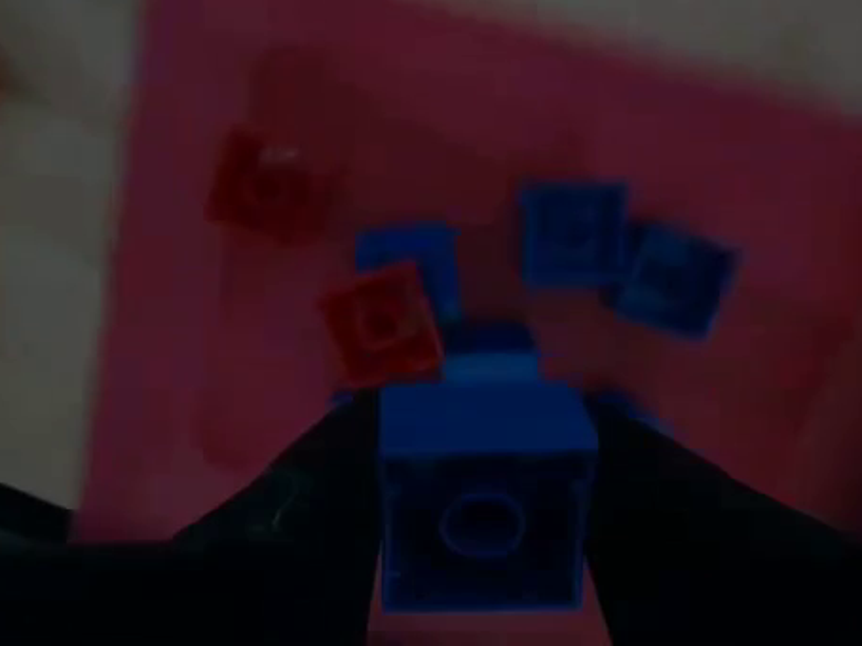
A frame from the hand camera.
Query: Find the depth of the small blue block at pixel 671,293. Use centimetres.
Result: Around 20.1 centimetres.
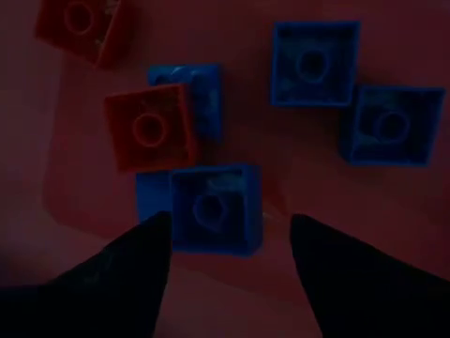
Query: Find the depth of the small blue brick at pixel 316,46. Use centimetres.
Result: Around 12.1 centimetres.
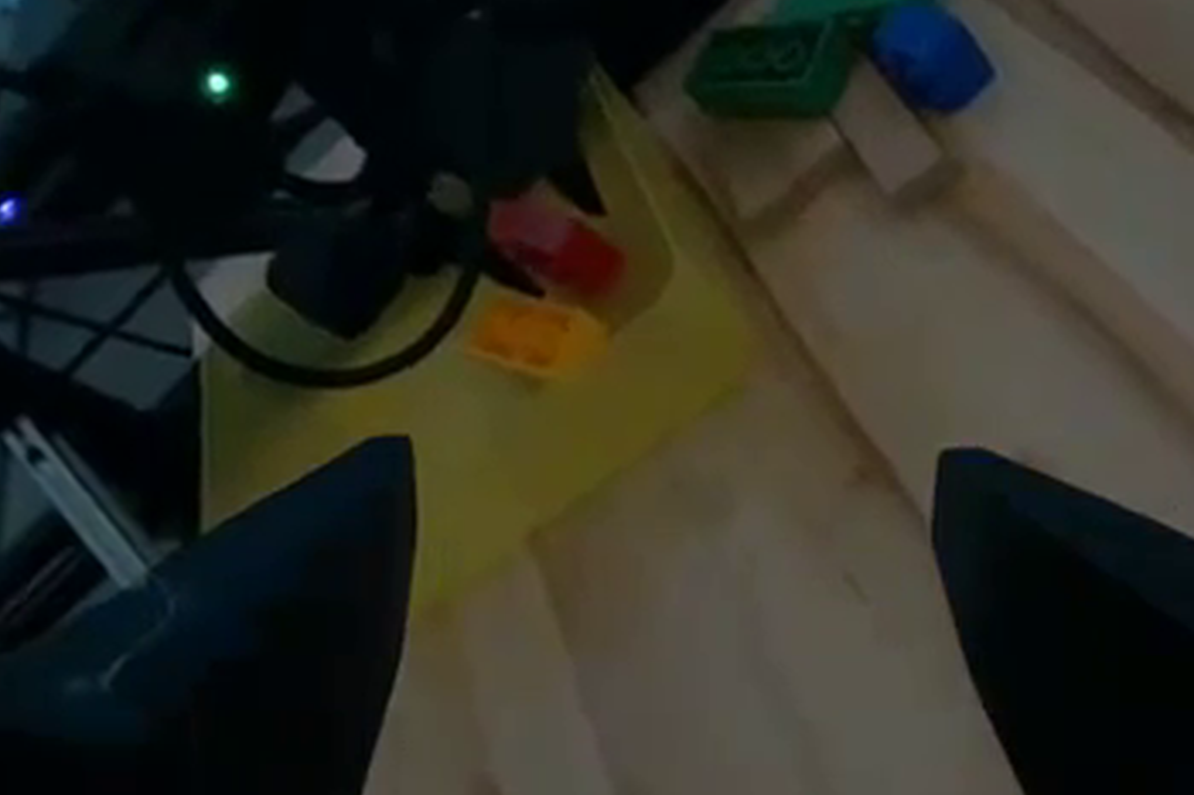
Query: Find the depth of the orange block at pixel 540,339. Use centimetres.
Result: Around 47.9 centimetres.
